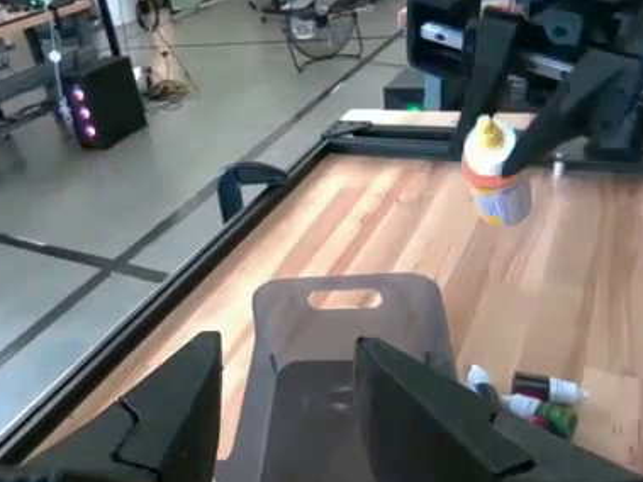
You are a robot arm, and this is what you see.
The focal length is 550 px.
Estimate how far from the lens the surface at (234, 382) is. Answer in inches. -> 18.0
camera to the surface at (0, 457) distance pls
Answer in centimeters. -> 38.4
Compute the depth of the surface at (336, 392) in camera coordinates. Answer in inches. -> 17.1
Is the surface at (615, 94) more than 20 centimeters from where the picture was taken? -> Yep
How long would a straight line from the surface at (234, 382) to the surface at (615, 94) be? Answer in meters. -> 0.332
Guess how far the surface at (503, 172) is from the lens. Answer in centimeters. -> 31.1
